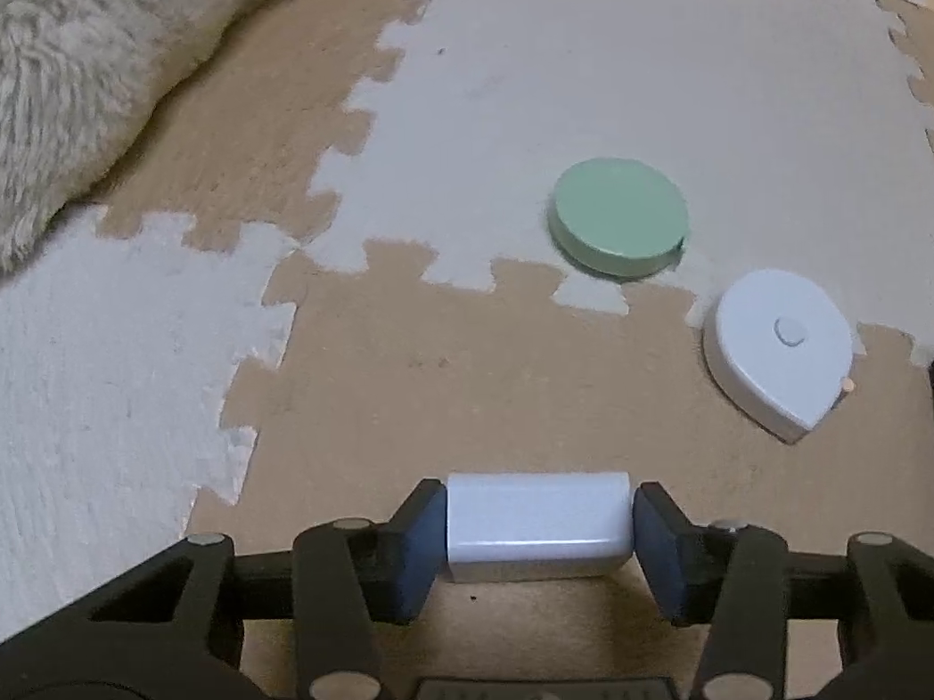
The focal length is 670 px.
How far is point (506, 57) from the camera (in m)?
0.292
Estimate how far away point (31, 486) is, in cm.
17.8
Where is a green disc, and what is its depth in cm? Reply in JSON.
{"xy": [614, 216], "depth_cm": 23.3}
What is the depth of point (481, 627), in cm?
17.8
